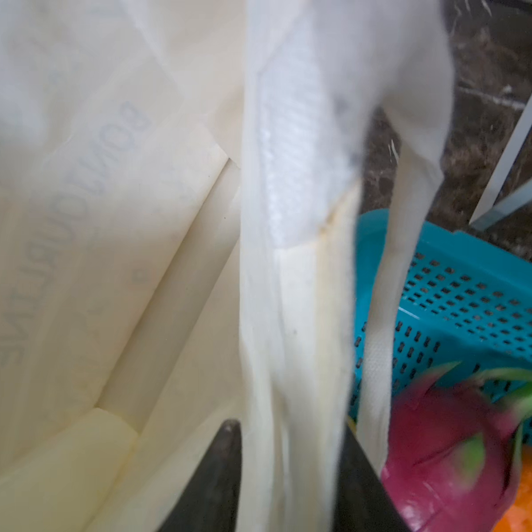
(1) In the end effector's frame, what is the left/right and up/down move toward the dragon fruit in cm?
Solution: right: 10.0, down: 9.5
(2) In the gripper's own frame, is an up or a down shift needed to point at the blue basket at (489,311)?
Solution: down
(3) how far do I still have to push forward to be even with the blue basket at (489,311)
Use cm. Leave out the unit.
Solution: 11.6
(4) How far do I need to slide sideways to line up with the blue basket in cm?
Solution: right: 15.3
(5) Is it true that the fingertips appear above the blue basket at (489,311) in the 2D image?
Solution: no
